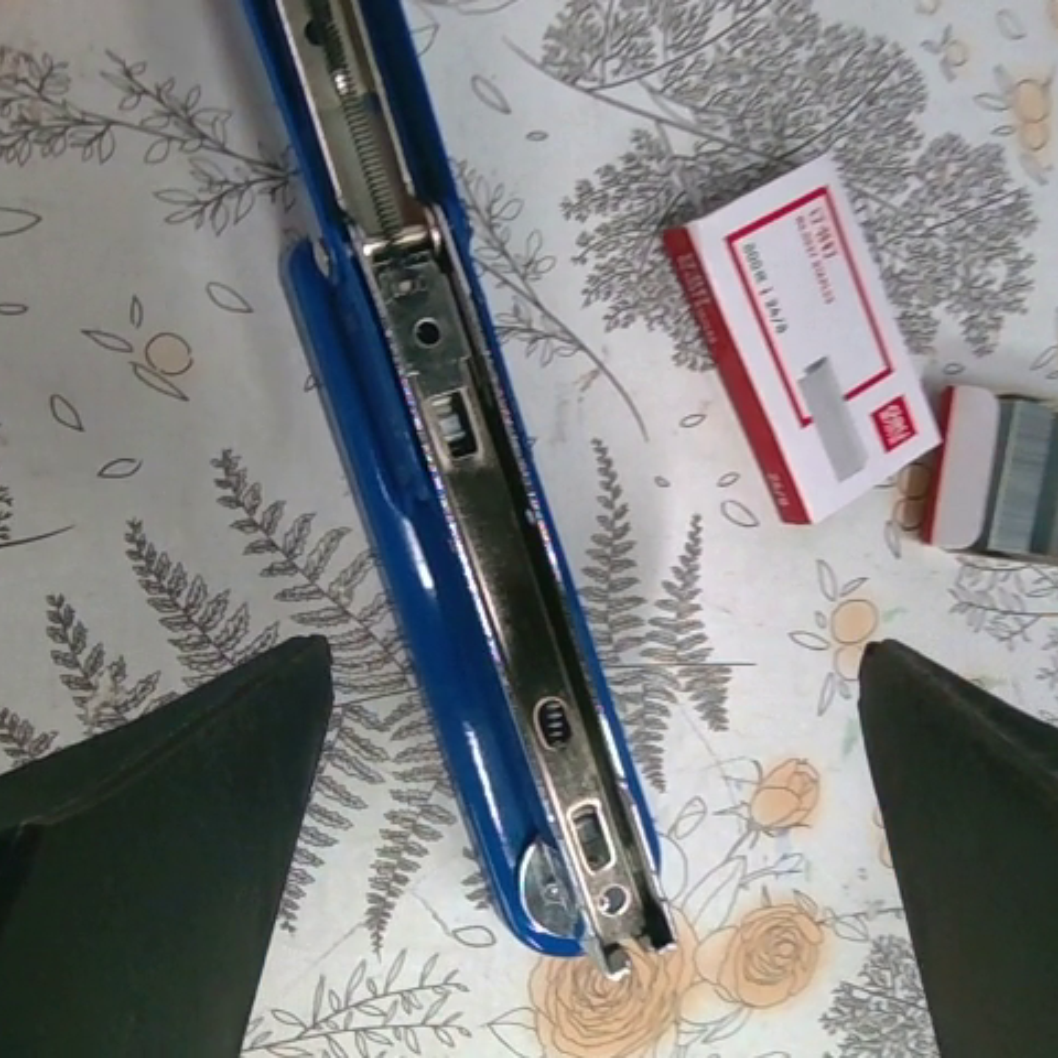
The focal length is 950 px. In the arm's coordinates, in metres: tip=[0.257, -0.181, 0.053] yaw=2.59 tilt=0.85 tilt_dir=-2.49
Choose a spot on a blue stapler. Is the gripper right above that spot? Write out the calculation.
Blue stapler: at (382, 270)
Spot straight below the gripper: (555, 635)
Gap right in the picture ≈ -0.030 m
Gap up in the picture ≈ 0.062 m
Picture right, in the arm's axes = (cos(yaw), sin(yaw)) = (cos(2.59), sin(2.59)) = (-0.852, 0.524)
Picture up, in the arm's axes = (-sin(yaw), cos(yaw)) = (-0.524, -0.852)
Move = gap right × picture right + gap up × picture up = -0.030 × (-0.852, 0.524) + 0.062 × (-0.524, -0.852) = (-0.007, -0.069) m
Target = tip + move = (0.257, -0.181) + (-0.007, -0.069) = (0.250, -0.250) m
Length of the move = √((-0.007)² + (-0.069)²) = 0.069 m
Lined up (within 0.02 m)? 0.069 ≥ 0.02, so no
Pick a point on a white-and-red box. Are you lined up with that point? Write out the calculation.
White-and-red box: at (783, 287)
Spot straight below the gripper: (555, 635)
Gap right in the picture ≈ 0.052 m
Gap up in the picture ≈ 0.066 m
Picture right, in the arm's axes = (cos(yaw), sin(yaw)) = (cos(2.59), sin(2.59)) = (-0.852, 0.524)
Picture up, in the arm's axes = (-sin(yaw), cos(yaw)) = (-0.524, -0.852)
Move = gap right × picture right + gap up × picture up = 0.052 × (-0.852, 0.524) + 0.066 × (-0.524, -0.852) = (-0.079, -0.029) m
Target = tip + move = (0.257, -0.181) + (-0.079, -0.029) = (0.178, -0.210) m
Length of the move = √((-0.079)² + (-0.029)²) = 0.084 m
Lined up (within 0.02 m)? 0.084 ≥ 0.02, so no
